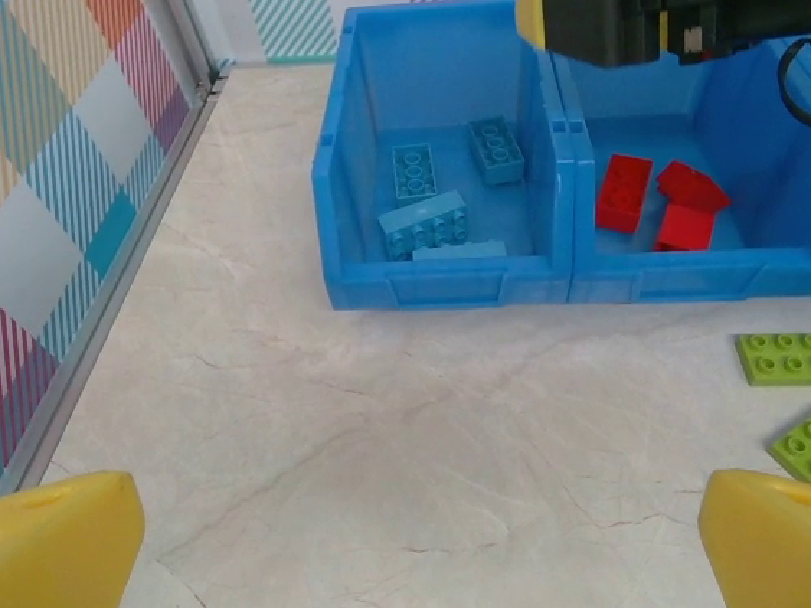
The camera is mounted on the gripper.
If the green brick located at (x=774, y=358) were turned to face toward the light blue lego located at (x=434, y=221), which way would it face in the image, right or left?
=> left
If I tell a helper to swap the small blue brick located at (x=499, y=154) with the green brick located at (x=774, y=358), in which direction would they carry the green brick located at (x=774, y=358) across the image, right or left?
=> left
If someone said the light blue lego located at (x=434, y=221) is to the right of the red lego located at (x=620, y=202) in this photo, would they be right?
=> no
Viewed upside down, would the red lego located at (x=620, y=202) look higher in the photo than the green brick located at (x=774, y=358)?
=> no
Relative to the red lego located at (x=620, y=202), is steering to the right a move toward or away from it?
=> toward
